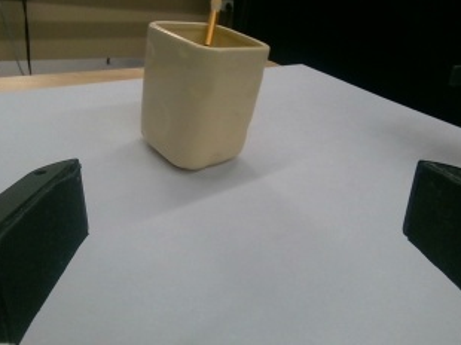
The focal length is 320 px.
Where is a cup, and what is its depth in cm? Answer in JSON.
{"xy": [201, 78], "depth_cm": 24.0}
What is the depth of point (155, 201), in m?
0.253
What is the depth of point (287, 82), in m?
0.580
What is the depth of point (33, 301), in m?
0.068
